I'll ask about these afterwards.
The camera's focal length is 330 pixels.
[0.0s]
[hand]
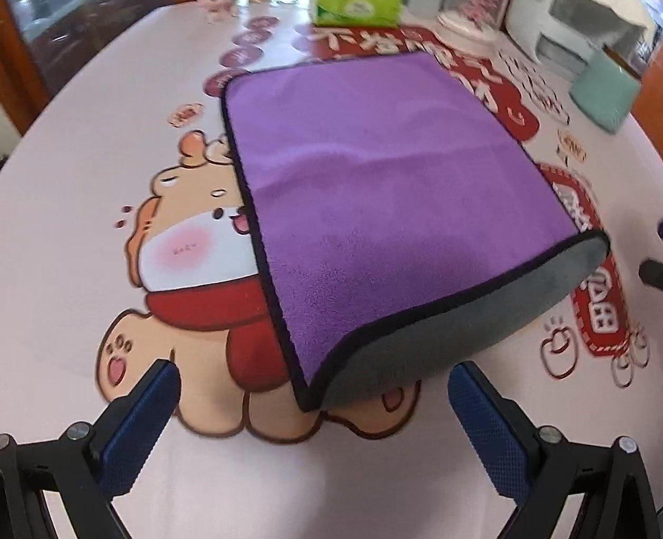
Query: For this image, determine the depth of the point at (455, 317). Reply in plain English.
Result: Along the camera's viewing axis, the point at (455, 317) is 17.9 centimeters out.
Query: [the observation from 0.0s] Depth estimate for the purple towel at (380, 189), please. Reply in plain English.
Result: The depth of the purple towel at (380, 189) is 24.0 centimeters.
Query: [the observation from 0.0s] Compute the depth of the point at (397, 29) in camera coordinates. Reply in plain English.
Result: The z-distance from the camera to the point at (397, 29) is 41.4 centimeters.
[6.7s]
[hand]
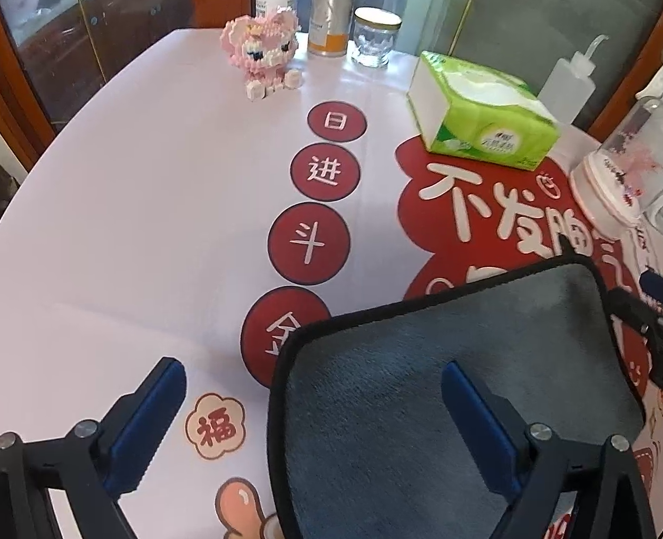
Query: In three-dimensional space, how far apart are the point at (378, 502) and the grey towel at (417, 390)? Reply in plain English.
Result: The distance separating the point at (378, 502) and the grey towel at (417, 390) is roughly 6.9 centimeters.
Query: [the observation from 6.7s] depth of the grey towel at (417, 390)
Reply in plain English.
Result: The grey towel at (417, 390) is at a depth of 17.4 centimeters.
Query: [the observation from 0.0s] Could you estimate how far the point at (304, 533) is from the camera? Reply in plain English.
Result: Along the camera's viewing axis, the point at (304, 533) is 13.8 centimeters out.
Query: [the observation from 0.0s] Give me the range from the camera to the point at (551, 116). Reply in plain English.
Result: From where the picture was taken, the point at (551, 116) is about 34.8 centimeters away.
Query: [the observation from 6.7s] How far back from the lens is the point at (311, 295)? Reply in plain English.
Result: The image puts the point at (311, 295) at a depth of 20.4 centimeters.
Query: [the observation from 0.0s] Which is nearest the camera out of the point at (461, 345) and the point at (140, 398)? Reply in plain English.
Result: Out of the point at (461, 345) and the point at (140, 398), closest to the camera is the point at (140, 398).
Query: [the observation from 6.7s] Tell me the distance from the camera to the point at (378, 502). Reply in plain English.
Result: Relative to the camera, the point at (378, 502) sits at a depth of 13.9 centimeters.
